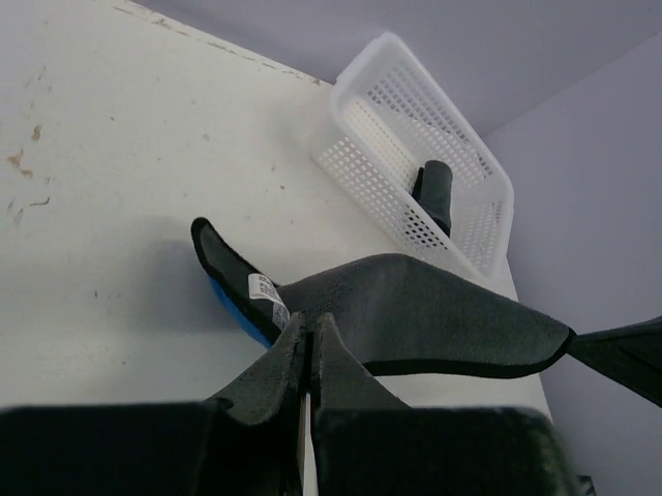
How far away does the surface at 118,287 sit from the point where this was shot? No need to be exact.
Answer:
36 centimetres
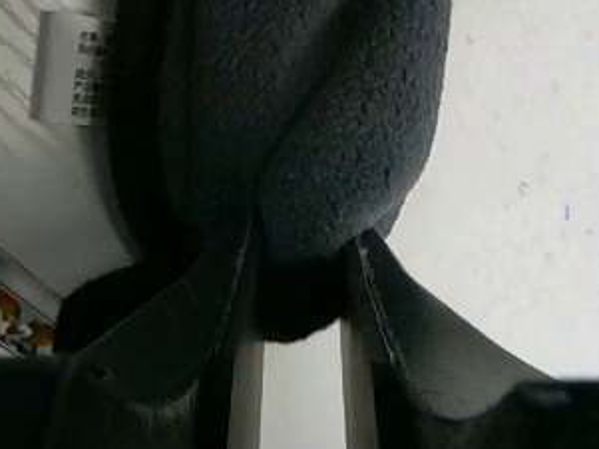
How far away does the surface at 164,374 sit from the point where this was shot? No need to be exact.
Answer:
8 centimetres
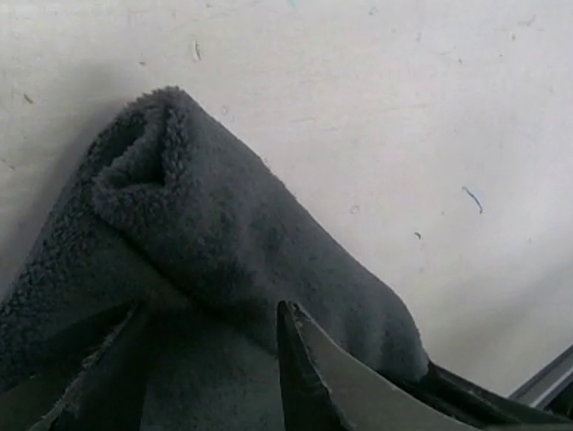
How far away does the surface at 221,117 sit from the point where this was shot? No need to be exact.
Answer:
17 centimetres
